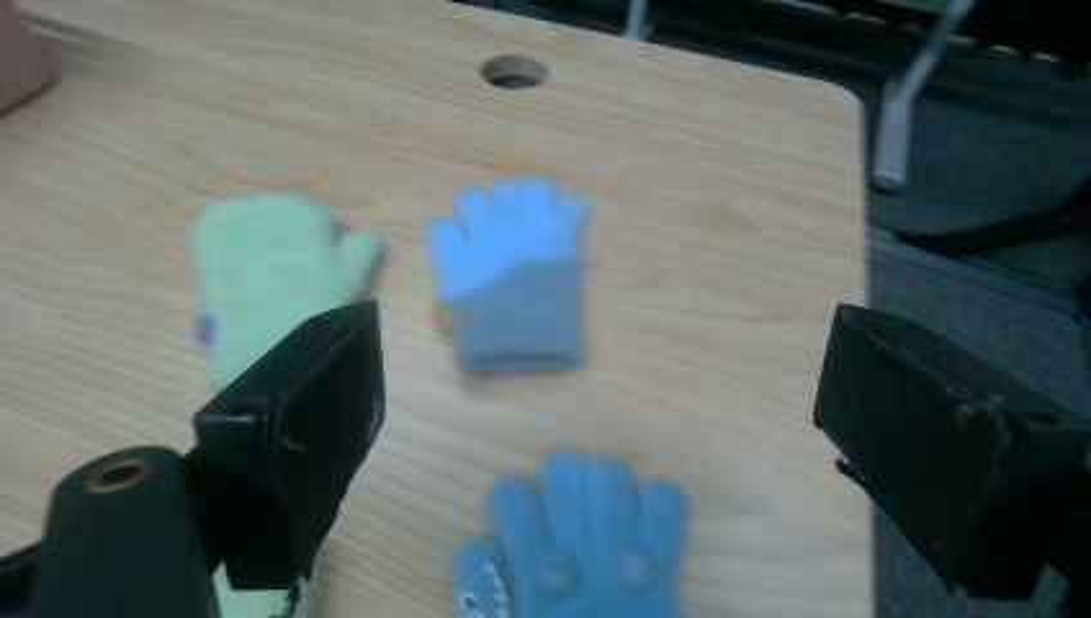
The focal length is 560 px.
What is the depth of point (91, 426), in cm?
23.1
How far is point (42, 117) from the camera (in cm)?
35.4
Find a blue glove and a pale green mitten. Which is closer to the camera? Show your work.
Blue glove: pixel (580, 560), depth ~ 20.1 cm
Pale green mitten: pixel (286, 266), depth ~ 26.4 cm
Comparison: 20.1 < 26.4
Closer: blue glove
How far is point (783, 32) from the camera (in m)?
1.703
